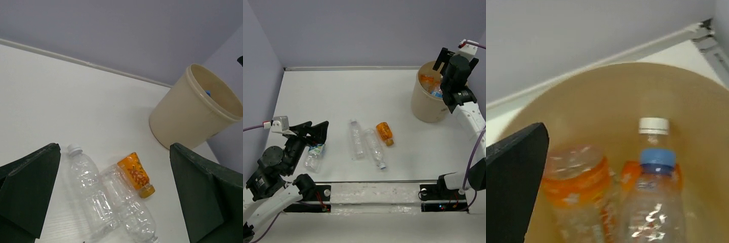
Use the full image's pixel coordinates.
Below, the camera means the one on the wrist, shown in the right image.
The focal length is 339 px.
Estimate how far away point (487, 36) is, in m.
0.49
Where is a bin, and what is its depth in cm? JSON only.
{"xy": [717, 108], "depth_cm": 28.8}
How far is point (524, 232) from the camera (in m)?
0.12
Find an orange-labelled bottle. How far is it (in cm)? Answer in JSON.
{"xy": [576, 197], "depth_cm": 28.9}
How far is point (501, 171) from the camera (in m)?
0.10
